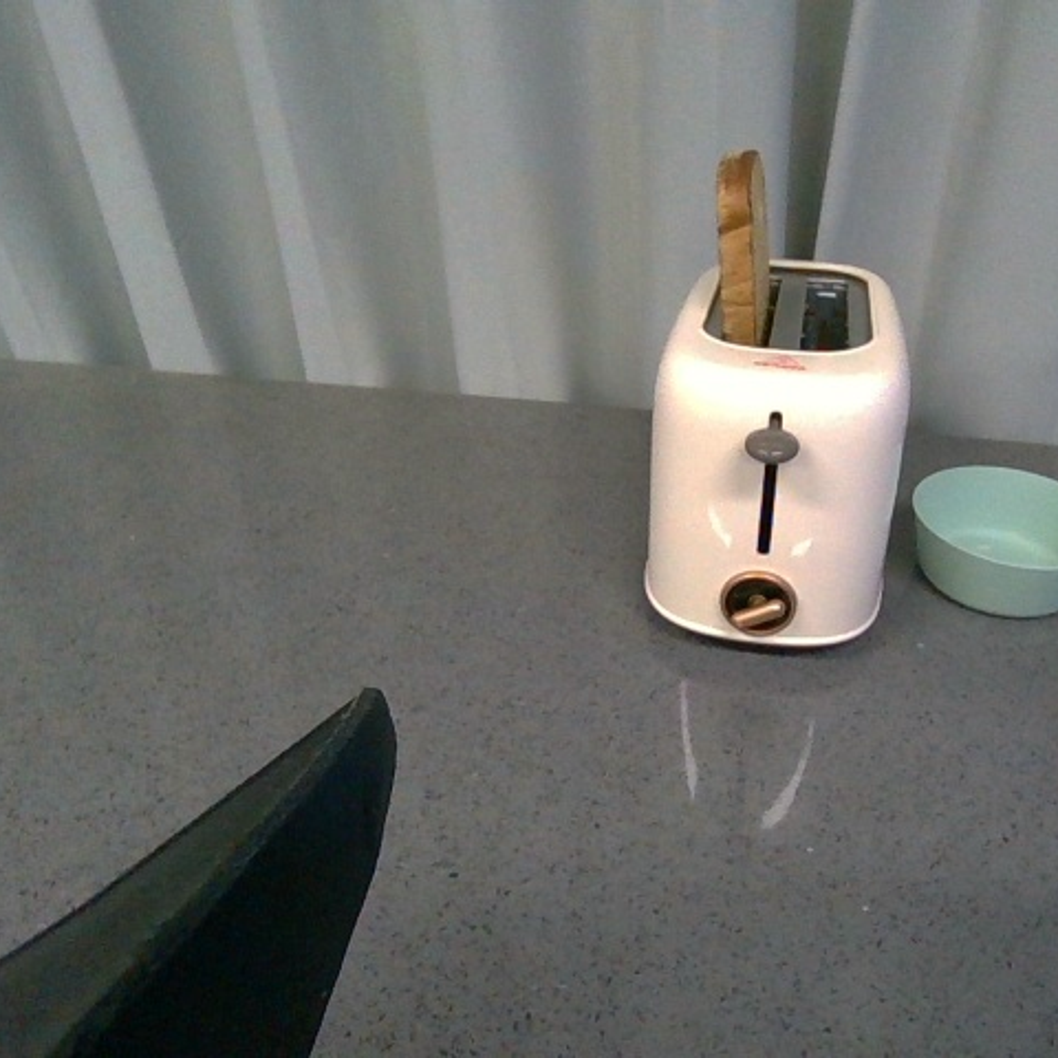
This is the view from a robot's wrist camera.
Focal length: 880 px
> Teleop here, how wide is the toaster so I can set the jaws, in inches?
4.8
> what is distance of the toaster to the camera
In inches, please.
15.4
